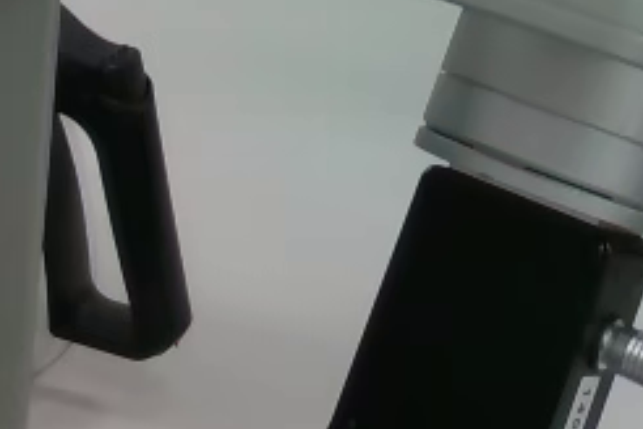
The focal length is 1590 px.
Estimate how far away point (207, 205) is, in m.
0.605
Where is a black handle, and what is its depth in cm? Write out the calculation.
Pixel: (103, 87)
Edge pixels: (99, 37), (122, 356)
Apparent span = sqrt((122 - 99)**2 + (356 - 37)**2) = 320 px
Physical span ~ 9.5 cm
Depth = focal length * physical span / apparent span = 1590 * 9.5 / 320 = 47.2 cm
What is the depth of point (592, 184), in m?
0.268
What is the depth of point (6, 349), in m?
0.327
